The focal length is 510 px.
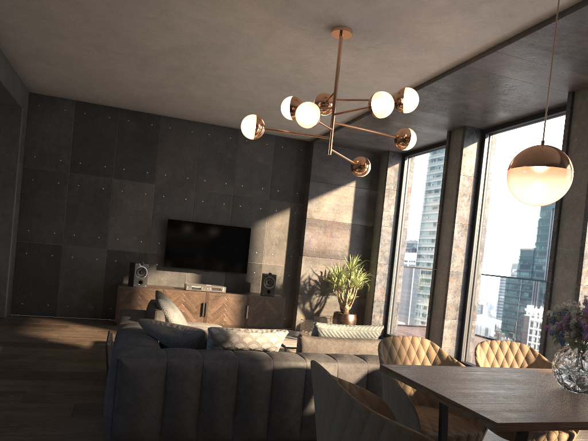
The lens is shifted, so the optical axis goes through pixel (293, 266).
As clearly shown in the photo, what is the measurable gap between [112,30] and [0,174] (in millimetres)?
3126

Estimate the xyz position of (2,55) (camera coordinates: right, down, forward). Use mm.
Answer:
(-3115, -2262, 5420)

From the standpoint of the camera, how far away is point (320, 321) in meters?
5.38

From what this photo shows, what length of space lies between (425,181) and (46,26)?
17.1 feet

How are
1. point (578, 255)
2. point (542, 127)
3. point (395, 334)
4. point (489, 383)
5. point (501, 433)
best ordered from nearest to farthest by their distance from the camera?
1. point (489, 383)
2. point (501, 433)
3. point (578, 255)
4. point (542, 127)
5. point (395, 334)

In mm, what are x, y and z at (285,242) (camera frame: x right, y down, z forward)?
(-134, -393, 8169)

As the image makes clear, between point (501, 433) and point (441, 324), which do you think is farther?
point (441, 324)

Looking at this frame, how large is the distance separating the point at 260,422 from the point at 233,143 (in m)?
5.61

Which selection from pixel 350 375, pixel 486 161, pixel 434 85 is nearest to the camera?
pixel 350 375

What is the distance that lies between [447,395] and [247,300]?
227 inches

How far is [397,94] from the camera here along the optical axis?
3889 mm

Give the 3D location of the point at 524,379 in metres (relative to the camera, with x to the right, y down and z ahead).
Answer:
(1.03, 0.51, 2.28)

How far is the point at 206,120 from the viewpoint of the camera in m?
7.52

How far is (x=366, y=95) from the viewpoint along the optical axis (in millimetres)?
5636

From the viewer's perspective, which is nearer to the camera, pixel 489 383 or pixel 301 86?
pixel 489 383

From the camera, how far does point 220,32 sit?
14.3ft

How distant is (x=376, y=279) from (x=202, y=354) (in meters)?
5.48

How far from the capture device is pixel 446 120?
240 inches

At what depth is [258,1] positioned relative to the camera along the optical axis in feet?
12.3

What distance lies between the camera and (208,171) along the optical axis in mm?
7720

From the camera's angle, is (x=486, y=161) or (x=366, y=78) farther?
(x=486, y=161)

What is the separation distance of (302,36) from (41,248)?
484cm

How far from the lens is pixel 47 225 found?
23.2 feet
